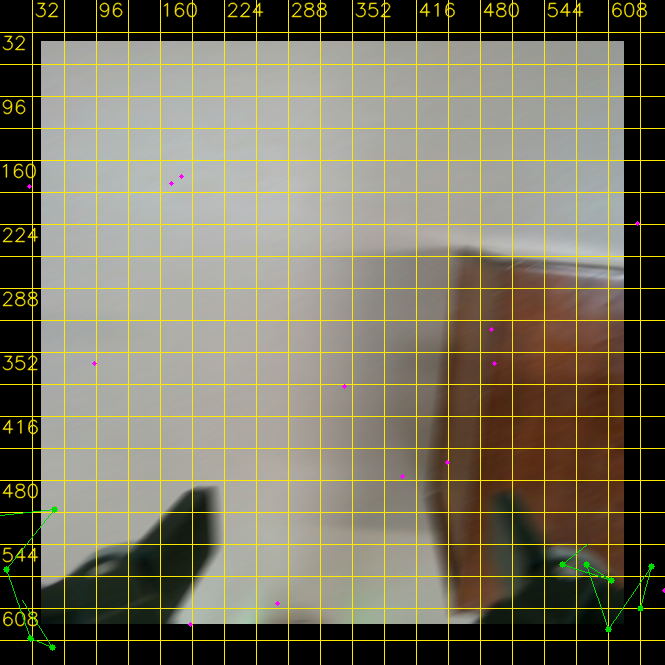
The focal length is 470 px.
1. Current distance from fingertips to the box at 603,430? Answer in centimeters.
32.4
